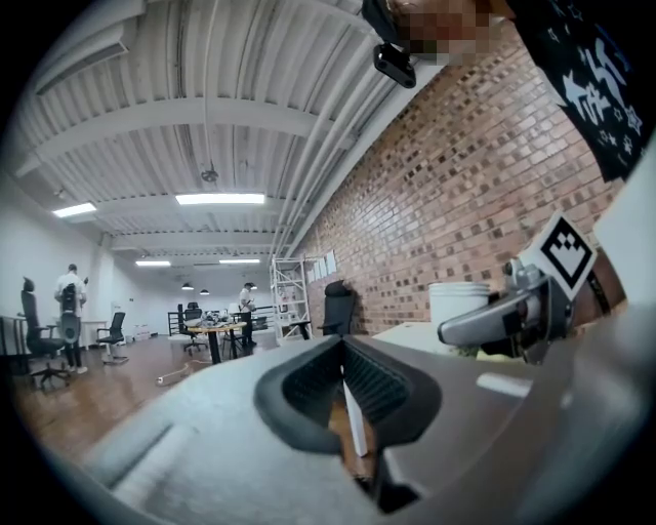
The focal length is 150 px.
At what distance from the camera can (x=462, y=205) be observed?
66.1 cm

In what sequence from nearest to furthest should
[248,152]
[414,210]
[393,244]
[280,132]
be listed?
[414,210]
[393,244]
[280,132]
[248,152]

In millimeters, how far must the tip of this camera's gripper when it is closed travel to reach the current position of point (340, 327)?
1467

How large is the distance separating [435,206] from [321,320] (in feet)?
7.086

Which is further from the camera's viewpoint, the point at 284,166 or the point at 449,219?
the point at 284,166

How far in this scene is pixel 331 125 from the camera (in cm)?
138.5

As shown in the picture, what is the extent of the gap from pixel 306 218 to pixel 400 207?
2124 millimetres

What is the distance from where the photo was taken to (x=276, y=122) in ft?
3.674

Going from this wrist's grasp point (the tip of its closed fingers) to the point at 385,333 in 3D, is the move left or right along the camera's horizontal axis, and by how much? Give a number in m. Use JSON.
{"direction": "right", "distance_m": 0.286}

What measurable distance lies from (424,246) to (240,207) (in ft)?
9.023

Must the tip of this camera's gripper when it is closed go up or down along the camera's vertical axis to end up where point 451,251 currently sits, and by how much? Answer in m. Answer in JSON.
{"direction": "up", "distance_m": 0.099}

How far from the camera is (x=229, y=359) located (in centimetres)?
222.4

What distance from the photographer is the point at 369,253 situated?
4.466 feet

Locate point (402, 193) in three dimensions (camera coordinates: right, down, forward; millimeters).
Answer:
(488, -482, 1016)

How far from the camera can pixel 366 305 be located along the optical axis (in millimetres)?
1405

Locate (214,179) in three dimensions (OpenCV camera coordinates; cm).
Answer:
(-131.2, -87.7, 133.4)

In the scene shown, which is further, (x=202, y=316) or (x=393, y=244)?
(x=202, y=316)

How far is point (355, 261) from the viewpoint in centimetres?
155.2

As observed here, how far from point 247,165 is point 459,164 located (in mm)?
2353

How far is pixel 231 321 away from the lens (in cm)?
215.3

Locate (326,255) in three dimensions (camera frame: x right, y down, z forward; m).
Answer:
(-0.113, -0.058, 2.139)

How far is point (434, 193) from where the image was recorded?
2.633ft

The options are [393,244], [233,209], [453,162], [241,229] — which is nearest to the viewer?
[453,162]

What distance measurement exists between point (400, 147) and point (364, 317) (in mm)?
1500

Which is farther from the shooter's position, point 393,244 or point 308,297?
point 308,297

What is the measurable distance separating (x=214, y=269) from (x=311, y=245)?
352.7cm

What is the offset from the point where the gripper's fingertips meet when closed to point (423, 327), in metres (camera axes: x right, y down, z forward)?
(0.498, 0.332, 0.658)
